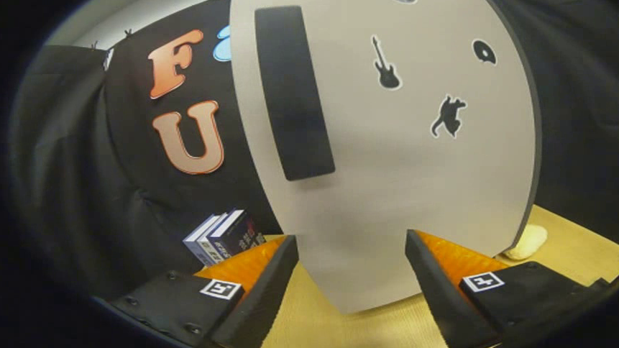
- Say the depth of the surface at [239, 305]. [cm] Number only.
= 7.9
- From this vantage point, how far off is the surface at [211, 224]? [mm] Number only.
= 548
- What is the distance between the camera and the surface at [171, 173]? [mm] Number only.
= 815
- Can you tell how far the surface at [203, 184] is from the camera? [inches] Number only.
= 32.3
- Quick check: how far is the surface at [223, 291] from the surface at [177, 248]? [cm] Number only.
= 106.9
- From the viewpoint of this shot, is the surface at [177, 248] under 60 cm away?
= nope
